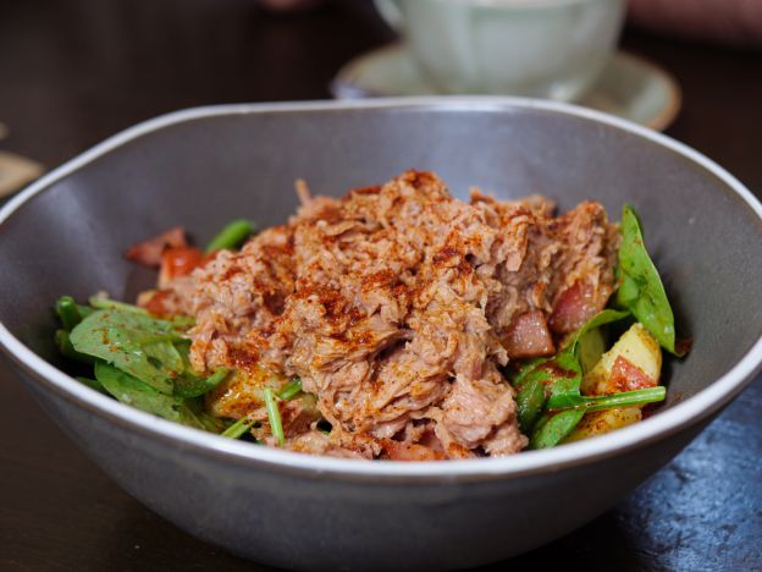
> longest dimension the white saucer
(Unit: centimeters)
14.8 cm.
> longest dimension the food in bowl
(Unit: centimeters)
15.5 cm.
> Need the farther of the food in bowl and the white saucer from the camera.
The white saucer.
